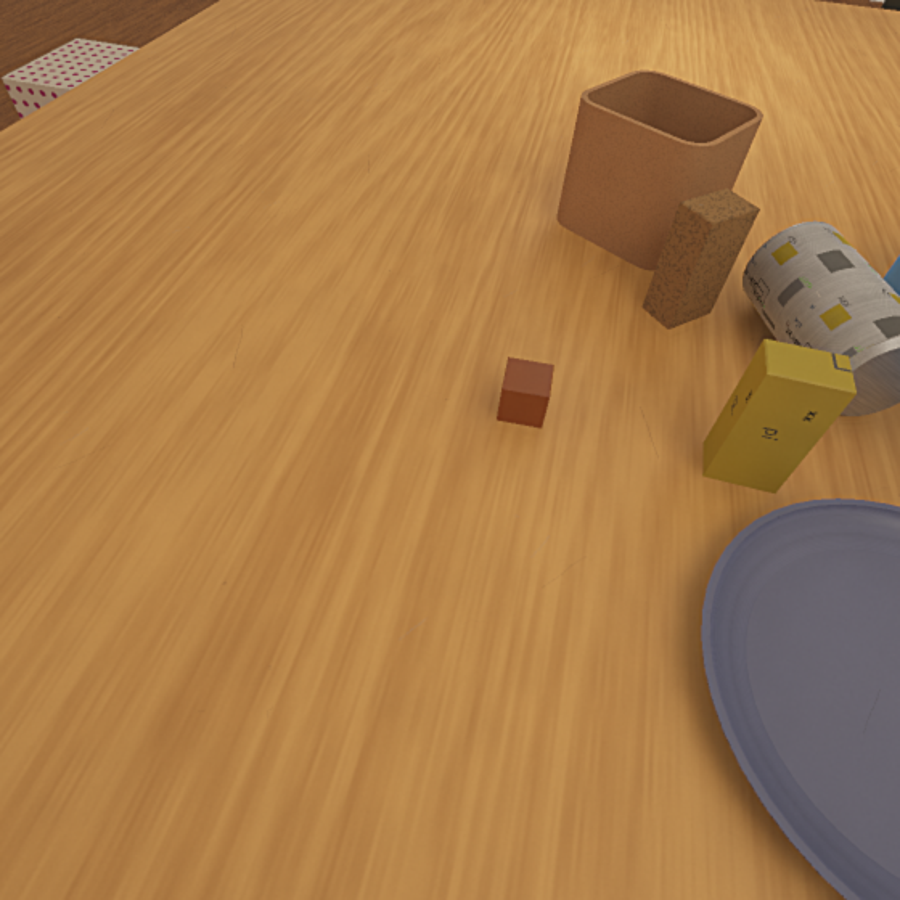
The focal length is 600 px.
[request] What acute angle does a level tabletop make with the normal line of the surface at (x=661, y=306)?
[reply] 0°.
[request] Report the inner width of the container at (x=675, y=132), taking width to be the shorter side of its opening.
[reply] 8.9 centimetres.
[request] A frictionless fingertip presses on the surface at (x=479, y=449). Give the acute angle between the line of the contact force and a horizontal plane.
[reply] 90°.
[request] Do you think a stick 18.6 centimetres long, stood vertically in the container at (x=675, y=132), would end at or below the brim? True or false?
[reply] False.
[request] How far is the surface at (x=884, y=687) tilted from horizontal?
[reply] 0°.
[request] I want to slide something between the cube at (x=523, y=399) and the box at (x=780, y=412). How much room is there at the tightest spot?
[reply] 9.4 centimetres.
